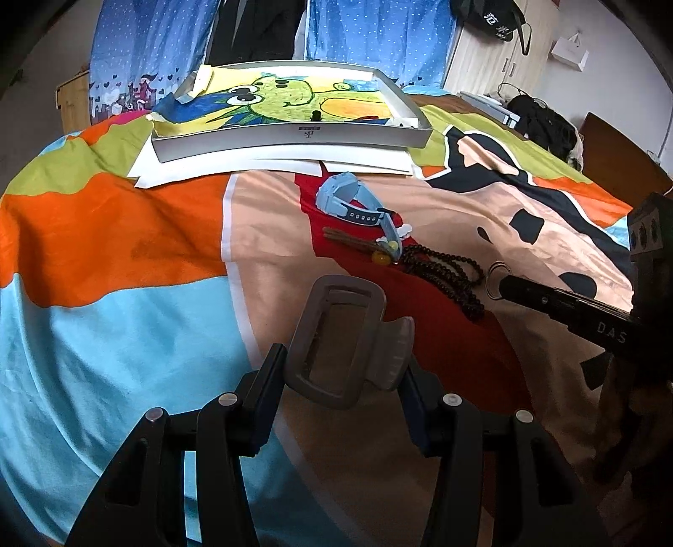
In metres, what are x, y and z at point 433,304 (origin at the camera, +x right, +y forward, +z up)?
(0.070, 0.179, -0.015)

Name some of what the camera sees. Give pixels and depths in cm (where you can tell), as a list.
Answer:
- colourful bedspread (125, 235): 16.0 cm
- shallow box (290, 139): 25.5 cm
- black bag (542, 122)

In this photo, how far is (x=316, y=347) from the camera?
11.2 cm

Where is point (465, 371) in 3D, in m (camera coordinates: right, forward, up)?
(0.084, 0.149, -0.058)

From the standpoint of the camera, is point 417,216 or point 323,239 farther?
point 417,216

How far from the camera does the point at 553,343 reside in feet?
0.563

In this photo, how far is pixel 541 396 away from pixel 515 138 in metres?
0.654

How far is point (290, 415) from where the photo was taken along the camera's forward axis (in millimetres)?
127

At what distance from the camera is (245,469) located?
103mm

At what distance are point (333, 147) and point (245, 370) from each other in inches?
10.26

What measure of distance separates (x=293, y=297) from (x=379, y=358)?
8.0cm

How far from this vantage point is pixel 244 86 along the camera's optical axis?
1.046 feet

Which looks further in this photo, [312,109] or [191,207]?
[312,109]

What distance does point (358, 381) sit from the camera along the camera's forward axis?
0.101 metres

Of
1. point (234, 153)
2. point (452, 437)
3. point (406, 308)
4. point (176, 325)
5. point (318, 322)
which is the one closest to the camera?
point (452, 437)

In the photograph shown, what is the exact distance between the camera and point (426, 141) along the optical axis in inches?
11.51

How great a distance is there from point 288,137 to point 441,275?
0.218 metres

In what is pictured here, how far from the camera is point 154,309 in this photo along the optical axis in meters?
0.134
